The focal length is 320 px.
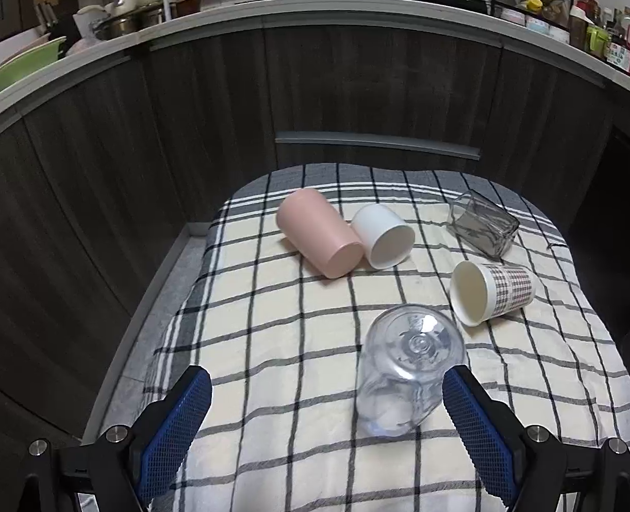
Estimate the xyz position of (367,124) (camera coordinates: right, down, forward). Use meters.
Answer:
(0.138, -0.360, 0.800)

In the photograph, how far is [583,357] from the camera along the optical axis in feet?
0.904

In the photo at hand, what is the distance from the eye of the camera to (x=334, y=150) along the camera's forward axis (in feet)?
2.854

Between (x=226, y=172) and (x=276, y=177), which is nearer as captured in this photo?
(x=276, y=177)

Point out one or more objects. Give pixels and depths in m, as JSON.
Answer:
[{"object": "checked cloth", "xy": [279, 325], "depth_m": 0.342}]

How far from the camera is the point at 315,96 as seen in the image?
763 millimetres

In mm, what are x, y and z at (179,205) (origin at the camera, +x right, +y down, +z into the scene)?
(-493, -189, 1075)

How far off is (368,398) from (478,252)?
1.016 feet

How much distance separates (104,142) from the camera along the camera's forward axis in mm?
643

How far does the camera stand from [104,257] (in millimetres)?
698

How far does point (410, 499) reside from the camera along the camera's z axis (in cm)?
20.1

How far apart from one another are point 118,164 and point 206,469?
0.796 metres

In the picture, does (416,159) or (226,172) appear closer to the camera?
(416,159)

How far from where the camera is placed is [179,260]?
1109 millimetres

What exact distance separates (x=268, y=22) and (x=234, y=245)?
596 mm

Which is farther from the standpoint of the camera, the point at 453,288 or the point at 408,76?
the point at 408,76

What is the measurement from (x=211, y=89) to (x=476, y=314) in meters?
0.846

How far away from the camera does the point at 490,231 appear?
1.276ft
